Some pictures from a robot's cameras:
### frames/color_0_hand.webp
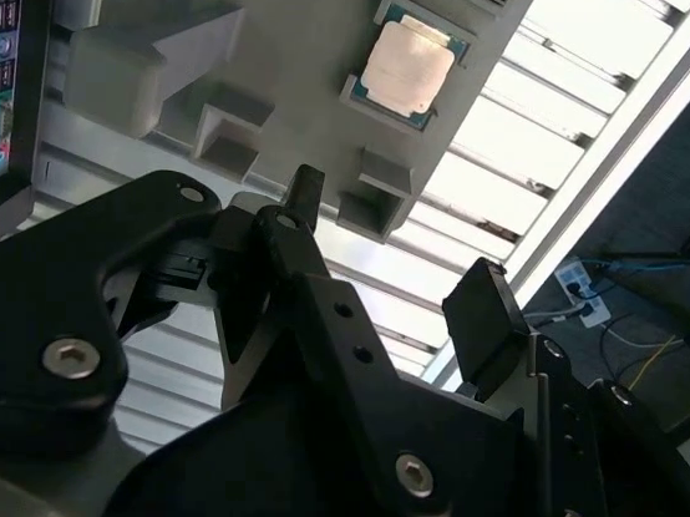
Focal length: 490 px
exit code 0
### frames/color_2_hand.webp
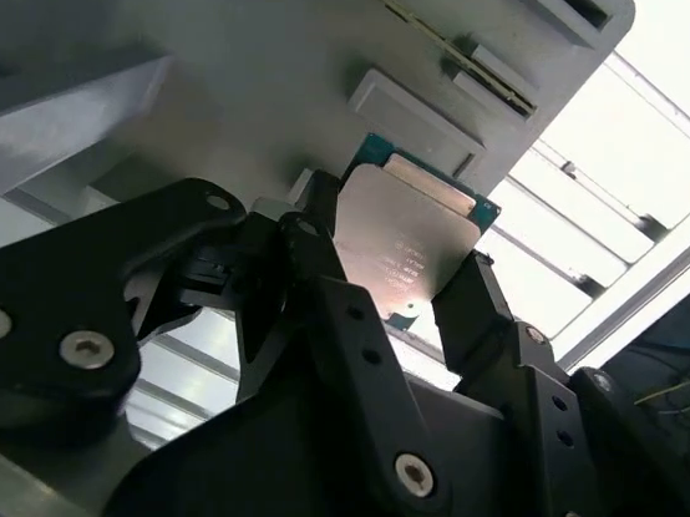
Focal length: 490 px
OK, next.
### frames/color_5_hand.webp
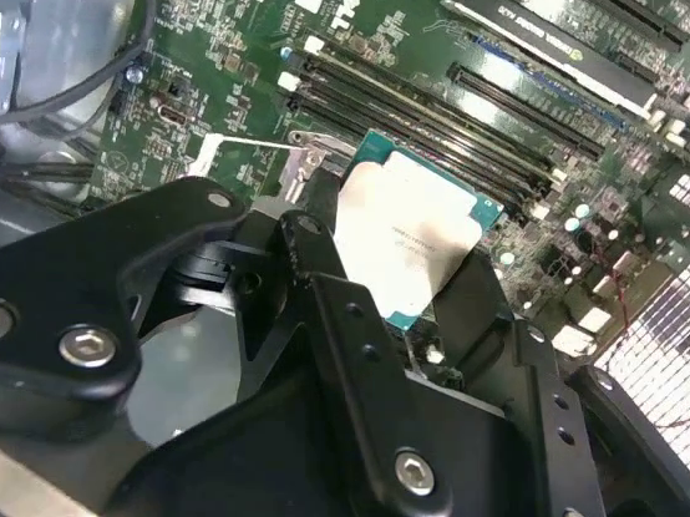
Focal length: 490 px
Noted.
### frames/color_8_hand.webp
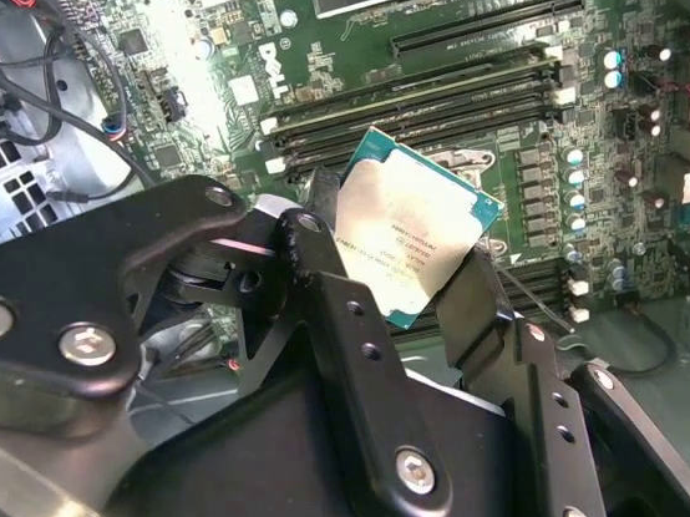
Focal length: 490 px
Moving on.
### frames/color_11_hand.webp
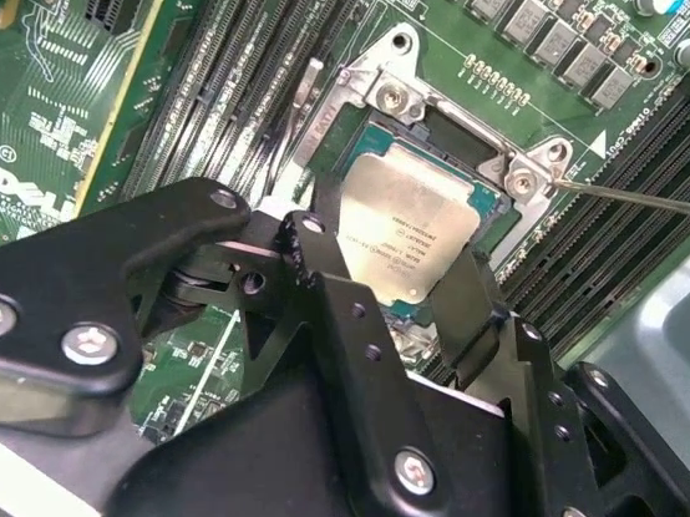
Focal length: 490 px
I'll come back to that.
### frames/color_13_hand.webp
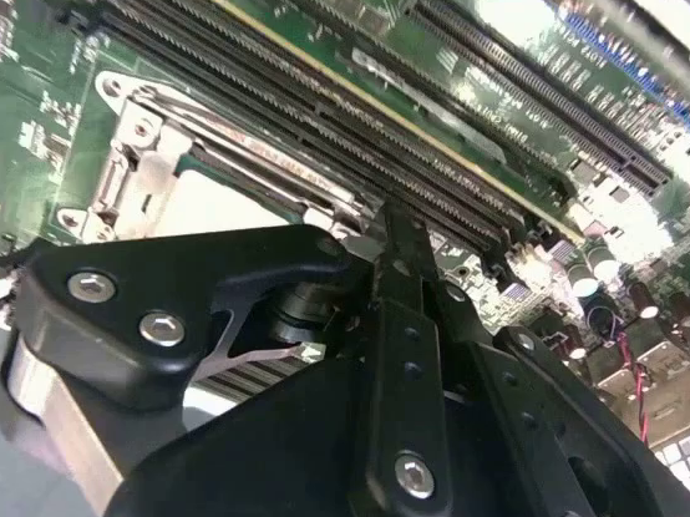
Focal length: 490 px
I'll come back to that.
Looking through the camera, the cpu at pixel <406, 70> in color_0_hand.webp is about 0.273 m away.
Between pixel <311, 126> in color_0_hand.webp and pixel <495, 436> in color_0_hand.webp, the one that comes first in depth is pixel <495, 436> in color_0_hand.webp.
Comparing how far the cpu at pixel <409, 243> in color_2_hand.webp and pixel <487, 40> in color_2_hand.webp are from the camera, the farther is pixel <487, 40> in color_2_hand.webp.
